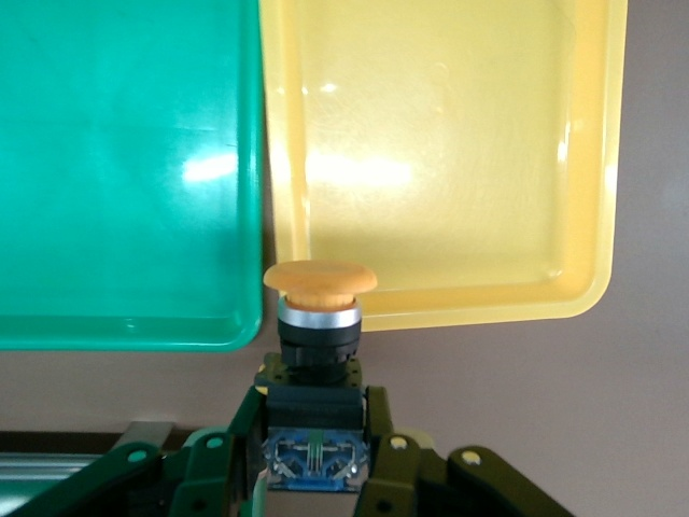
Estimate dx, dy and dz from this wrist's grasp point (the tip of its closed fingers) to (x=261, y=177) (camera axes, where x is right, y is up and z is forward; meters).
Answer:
(-0.053, 0.121, 0.146)

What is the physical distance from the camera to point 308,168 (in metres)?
0.327

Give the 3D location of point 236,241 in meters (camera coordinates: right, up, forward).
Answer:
(-0.088, 0.015, 0.331)

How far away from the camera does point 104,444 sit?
34.5cm

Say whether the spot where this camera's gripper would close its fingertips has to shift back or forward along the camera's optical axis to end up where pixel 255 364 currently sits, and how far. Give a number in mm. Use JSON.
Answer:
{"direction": "forward", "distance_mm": 184}

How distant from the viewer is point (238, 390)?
349 millimetres

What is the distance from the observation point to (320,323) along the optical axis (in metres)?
0.142

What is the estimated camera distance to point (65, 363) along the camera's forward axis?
0.333 metres

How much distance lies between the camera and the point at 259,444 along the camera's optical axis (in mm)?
140

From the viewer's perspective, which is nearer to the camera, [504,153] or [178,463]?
[178,463]

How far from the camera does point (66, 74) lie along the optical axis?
1.001 ft

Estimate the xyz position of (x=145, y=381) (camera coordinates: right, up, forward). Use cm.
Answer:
(-16.6, -10.0, 34.1)

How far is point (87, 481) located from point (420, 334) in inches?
11.26

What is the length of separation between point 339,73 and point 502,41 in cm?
13.2

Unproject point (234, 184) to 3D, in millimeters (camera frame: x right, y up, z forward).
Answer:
(-88, 59, 325)

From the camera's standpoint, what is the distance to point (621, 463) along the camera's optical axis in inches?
15.47

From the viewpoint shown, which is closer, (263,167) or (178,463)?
(178,463)

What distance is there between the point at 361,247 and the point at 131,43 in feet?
0.755

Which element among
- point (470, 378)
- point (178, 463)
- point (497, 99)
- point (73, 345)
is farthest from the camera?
point (470, 378)

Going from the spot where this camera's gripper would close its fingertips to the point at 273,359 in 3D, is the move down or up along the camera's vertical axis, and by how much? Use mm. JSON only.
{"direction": "up", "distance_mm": 22}

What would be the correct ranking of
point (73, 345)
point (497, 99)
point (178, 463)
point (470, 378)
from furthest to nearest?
1. point (470, 378)
2. point (497, 99)
3. point (73, 345)
4. point (178, 463)

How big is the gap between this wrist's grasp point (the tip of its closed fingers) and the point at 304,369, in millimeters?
28

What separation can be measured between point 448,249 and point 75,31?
0.327 m

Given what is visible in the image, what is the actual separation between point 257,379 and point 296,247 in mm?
174

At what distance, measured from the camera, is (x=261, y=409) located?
0.142 meters

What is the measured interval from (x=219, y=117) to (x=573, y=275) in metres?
0.314
